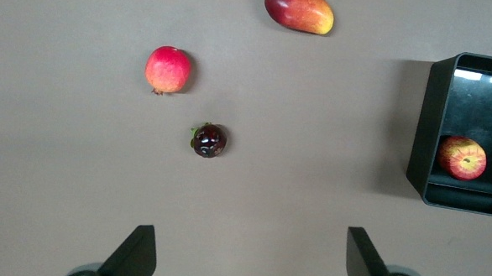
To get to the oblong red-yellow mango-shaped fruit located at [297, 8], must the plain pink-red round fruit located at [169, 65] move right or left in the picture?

right

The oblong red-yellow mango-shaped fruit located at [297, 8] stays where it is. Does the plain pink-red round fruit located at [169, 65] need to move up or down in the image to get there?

up

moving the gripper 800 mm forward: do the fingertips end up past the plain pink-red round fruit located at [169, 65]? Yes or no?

Yes.

